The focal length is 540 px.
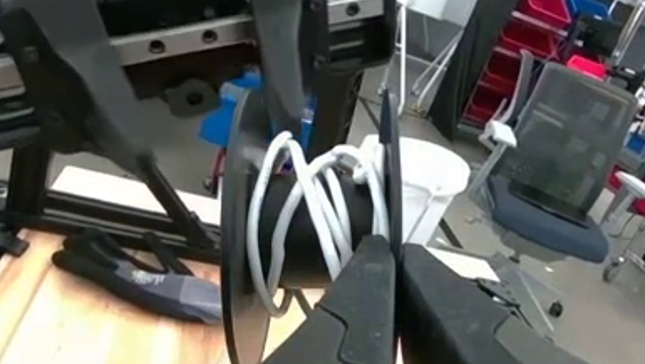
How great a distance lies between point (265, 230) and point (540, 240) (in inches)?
86.59

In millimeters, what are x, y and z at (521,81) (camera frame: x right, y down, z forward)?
(1356, -682, 3614)

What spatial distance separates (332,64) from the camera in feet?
0.82

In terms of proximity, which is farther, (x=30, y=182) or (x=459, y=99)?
(x=459, y=99)

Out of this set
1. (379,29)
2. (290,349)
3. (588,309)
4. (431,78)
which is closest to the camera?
(290,349)

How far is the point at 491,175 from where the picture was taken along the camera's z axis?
241.6 cm

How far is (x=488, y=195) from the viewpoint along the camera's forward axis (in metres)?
2.33

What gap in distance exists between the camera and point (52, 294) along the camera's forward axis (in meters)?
0.60

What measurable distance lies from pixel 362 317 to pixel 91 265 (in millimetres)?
633

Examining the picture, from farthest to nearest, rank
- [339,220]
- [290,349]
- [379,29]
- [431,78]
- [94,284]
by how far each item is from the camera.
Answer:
1. [431,78]
2. [94,284]
3. [379,29]
4. [339,220]
5. [290,349]

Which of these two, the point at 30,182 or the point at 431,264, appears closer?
the point at 431,264

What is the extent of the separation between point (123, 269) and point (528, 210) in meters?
1.90

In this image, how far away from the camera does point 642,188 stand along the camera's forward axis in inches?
85.59

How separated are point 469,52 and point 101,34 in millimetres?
4686

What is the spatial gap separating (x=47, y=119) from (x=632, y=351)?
2.92m

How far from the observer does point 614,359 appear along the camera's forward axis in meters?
2.40

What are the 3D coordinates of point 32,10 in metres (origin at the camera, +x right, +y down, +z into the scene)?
(-0.092, -0.055, 0.175)

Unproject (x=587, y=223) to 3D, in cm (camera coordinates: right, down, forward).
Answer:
(112.8, 17.8, 226.4)

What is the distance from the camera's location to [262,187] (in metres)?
0.14

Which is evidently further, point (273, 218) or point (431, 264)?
point (273, 218)

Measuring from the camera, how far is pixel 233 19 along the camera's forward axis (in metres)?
0.22

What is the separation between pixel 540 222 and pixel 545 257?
0.21 metres

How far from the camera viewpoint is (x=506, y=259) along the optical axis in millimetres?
2573
